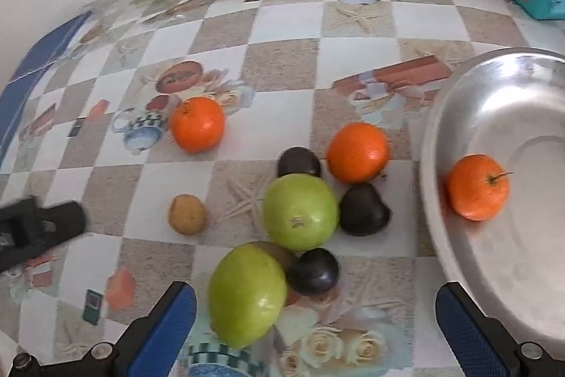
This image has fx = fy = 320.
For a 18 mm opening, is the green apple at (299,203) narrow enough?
No
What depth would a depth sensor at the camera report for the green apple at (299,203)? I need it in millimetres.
140
